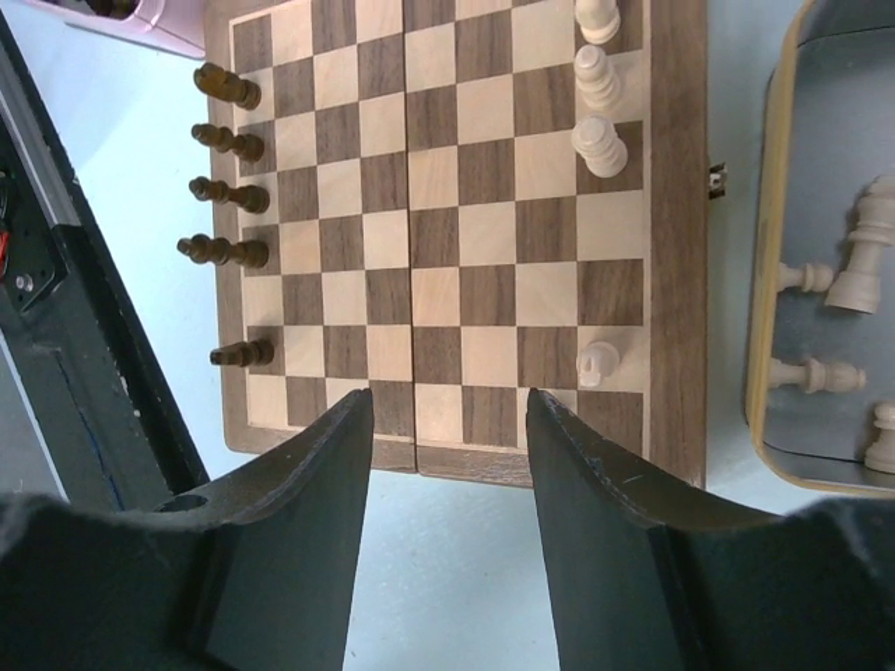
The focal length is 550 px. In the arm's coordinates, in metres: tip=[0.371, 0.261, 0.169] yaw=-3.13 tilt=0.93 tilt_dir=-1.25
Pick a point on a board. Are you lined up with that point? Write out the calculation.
Board: at (455, 255)
Going straight down, the gripper lands at: (550, 367)
Gap right in the picture: about -0.048 m
Gap up in the picture: about 0.057 m
Picture right, in the arm's axes = (cos(yaw), sin(yaw)) = (cos(-3.13), sin(-3.13)) = (-1.000, -0.012)
Picture up, in the arm's axes = (-sin(yaw), cos(yaw)) = (0.012, -1.000)
Move = gap right * picture right + gap up * picture up = -0.048 * (-1.000, -0.012) + 0.057 * (0.012, -1.000) = (0.049, -0.056) m
Goal = tip + move = (0.371, 0.261) + (0.049, -0.056) = (0.420, 0.205) m
Distance to move = sqrt(0.049^2 + (-0.056)^2) = 0.074 m
Lined up (within 0.02 m)? 0.074 >= 0.02, so no
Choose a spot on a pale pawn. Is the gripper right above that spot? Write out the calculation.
Pale pawn: at (597, 83)
Going straight down, the gripper lands at: (550, 367)
Gap right in the picture: about 0.027 m
Gap up in the picture: about 0.119 m
Picture right, in the arm's axes = (cos(yaw), sin(yaw)) = (cos(-3.13), sin(-3.13)) = (-1.000, -0.012)
Picture up, in the arm's axes = (-sin(yaw), cos(yaw)) = (0.012, -1.000)
Move = gap right * picture right + gap up * picture up = 0.027 * (-1.000, -0.012) + 0.119 * (0.012, -1.000) = (-0.026, -0.119) m
Goal = tip + move = (0.371, 0.261) + (-0.026, -0.119) = (0.345, 0.142) m
Distance to move = sqrt((-0.026)^2 + (-0.119)^2) = 0.122 m
Lined up (within 0.02 m)? 0.122 >= 0.02, so no
